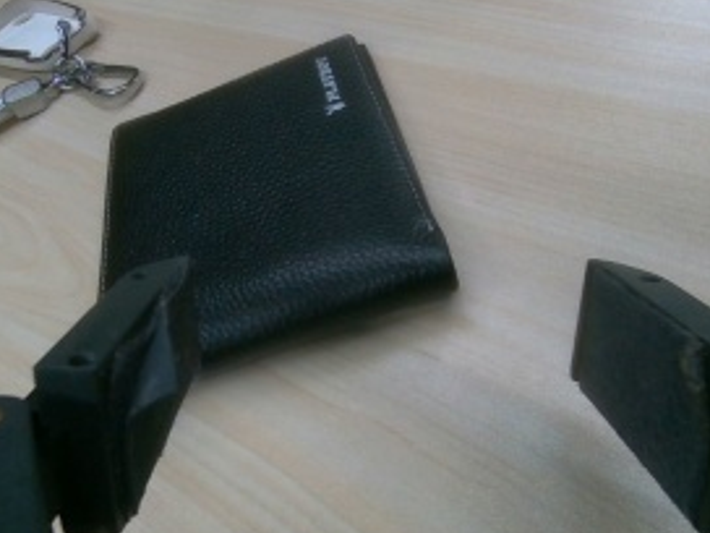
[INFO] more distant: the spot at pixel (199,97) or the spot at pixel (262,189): spot at pixel (199,97)
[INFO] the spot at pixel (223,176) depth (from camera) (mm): 175
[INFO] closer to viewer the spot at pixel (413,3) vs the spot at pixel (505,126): spot at pixel (505,126)
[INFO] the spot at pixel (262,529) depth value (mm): 134
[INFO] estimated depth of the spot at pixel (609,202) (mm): 154
